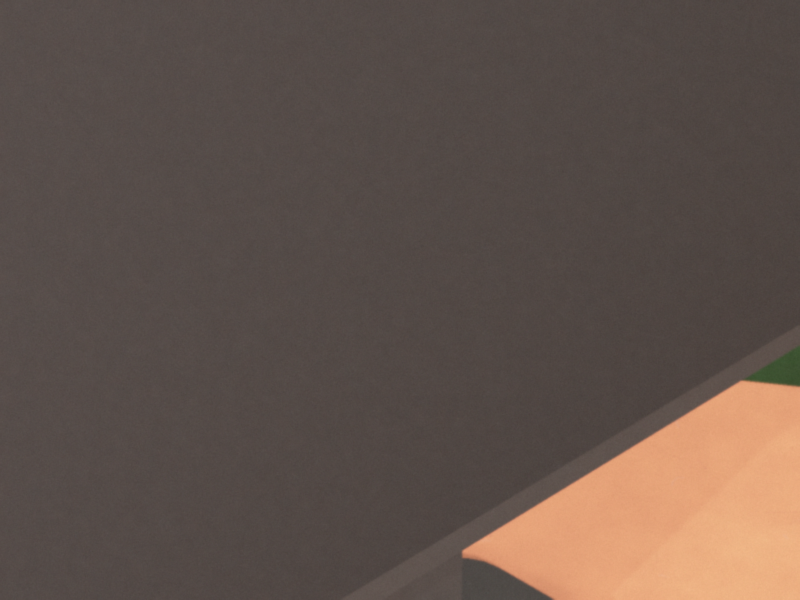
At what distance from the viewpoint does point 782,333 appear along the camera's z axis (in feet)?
2.866

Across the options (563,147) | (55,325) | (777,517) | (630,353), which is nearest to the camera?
(55,325)

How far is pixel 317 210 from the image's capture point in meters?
0.647

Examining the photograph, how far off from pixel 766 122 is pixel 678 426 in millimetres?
242

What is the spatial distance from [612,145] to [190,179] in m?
0.191

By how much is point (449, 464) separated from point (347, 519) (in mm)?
48

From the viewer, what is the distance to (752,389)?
41.11 inches

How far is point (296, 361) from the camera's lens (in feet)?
2.180

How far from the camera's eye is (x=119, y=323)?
1.983 ft

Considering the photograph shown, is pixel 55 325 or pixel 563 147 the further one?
pixel 563 147

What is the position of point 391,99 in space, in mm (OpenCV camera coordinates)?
(-3, -60, 653)

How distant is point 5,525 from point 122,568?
0.052 meters

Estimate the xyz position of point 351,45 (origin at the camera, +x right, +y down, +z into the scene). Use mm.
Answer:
(-14, -73, 632)

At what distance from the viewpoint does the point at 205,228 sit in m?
0.615

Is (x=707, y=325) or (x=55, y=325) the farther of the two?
(x=707, y=325)

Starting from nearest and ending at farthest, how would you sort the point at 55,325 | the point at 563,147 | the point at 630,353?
1. the point at 55,325
2. the point at 563,147
3. the point at 630,353

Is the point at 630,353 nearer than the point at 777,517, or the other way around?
the point at 630,353

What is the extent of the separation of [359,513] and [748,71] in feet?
0.715

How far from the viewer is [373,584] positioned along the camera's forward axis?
2.412 ft

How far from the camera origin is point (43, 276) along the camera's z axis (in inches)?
22.75

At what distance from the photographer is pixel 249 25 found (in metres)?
0.599

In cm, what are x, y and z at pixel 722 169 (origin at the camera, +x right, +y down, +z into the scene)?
(11.8, -4.8, 79.8)

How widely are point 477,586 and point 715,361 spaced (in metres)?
0.139
